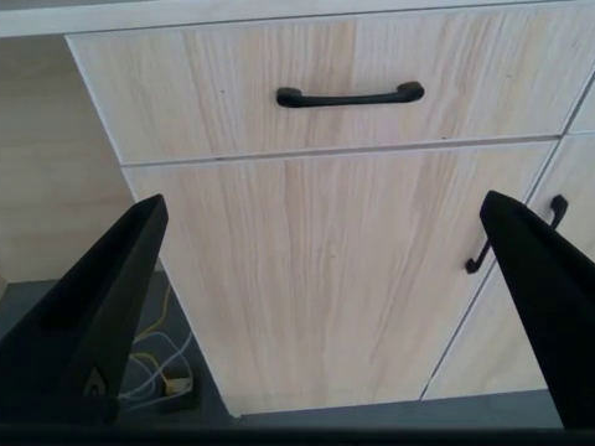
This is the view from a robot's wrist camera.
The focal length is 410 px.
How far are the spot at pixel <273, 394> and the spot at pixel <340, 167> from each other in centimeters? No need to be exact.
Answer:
67 centimetres
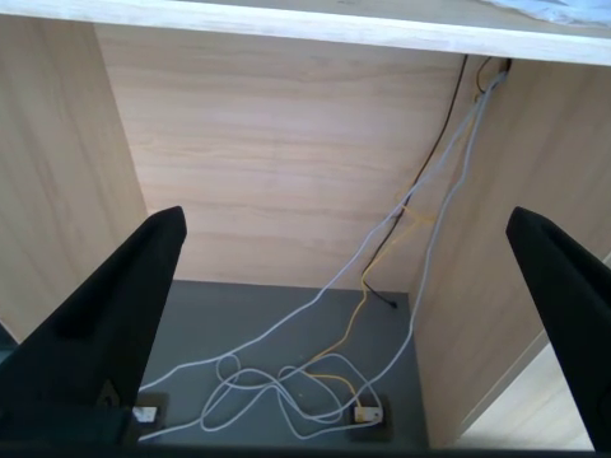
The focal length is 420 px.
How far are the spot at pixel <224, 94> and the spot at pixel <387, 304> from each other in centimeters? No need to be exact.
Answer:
74 centimetres
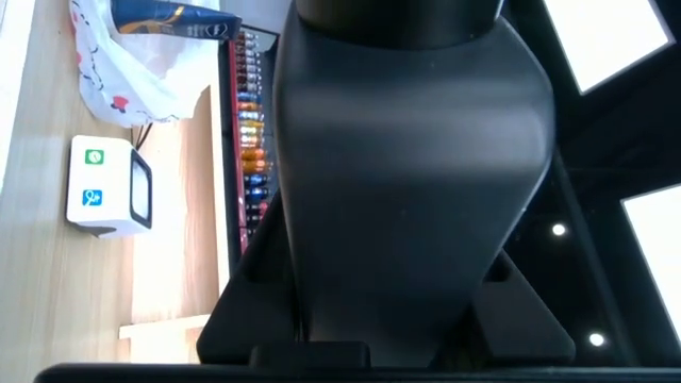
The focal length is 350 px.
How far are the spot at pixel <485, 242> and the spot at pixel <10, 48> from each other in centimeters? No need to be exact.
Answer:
36 centimetres
